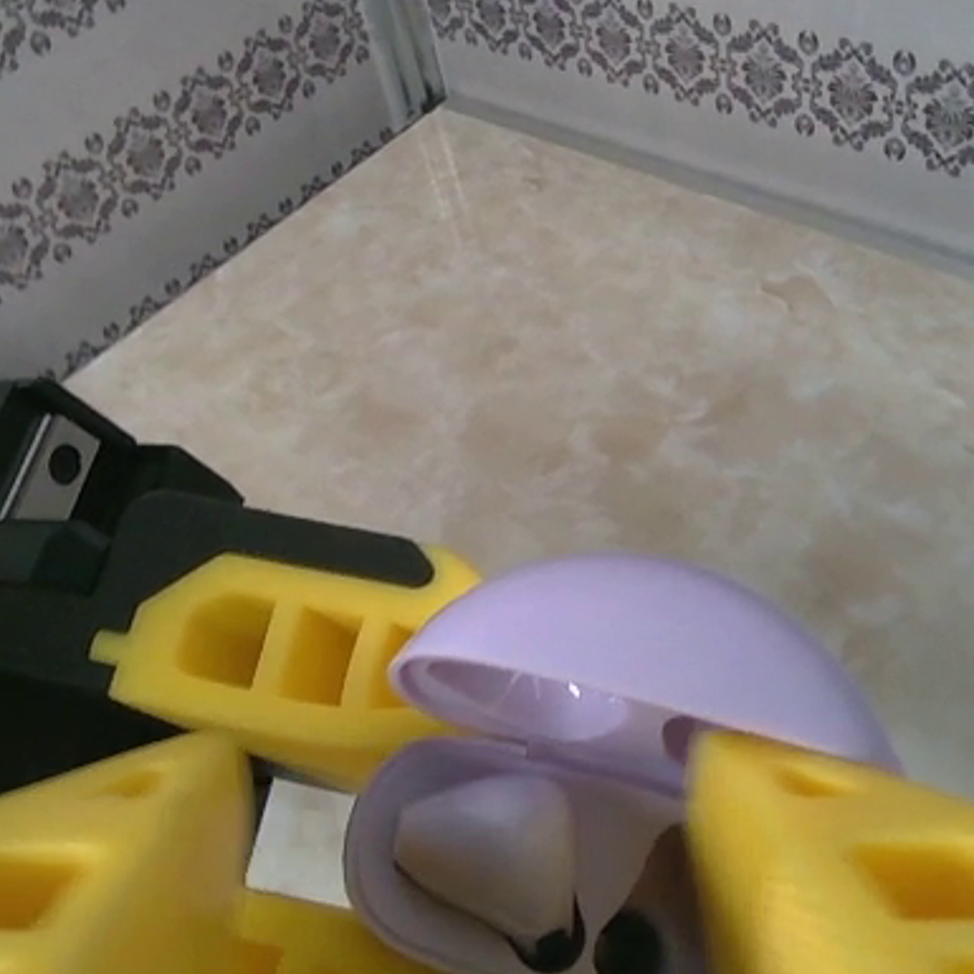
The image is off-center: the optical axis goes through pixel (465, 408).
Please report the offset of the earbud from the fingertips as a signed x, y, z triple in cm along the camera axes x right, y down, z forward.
(0.0, 0.4, -0.3)
